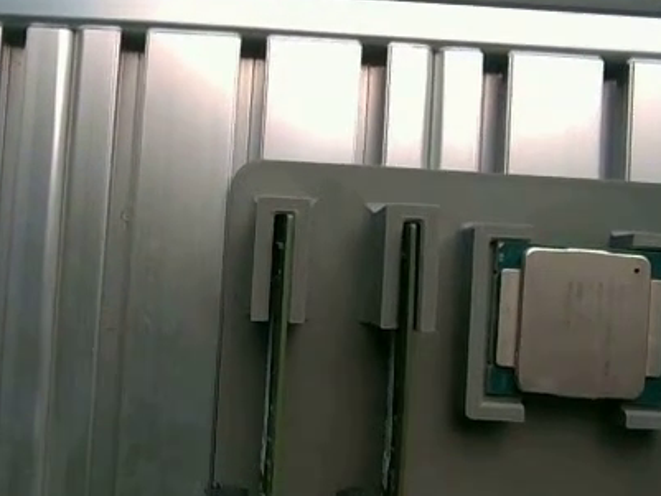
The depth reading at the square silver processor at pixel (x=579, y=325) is 196 millimetres.
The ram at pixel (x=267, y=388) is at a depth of 193 millimetres.
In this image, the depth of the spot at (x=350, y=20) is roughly 218 millimetres.
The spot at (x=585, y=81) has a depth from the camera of 225 millimetres.
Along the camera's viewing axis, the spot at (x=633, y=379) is 197 millimetres out.
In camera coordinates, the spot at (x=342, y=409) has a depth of 202 millimetres.
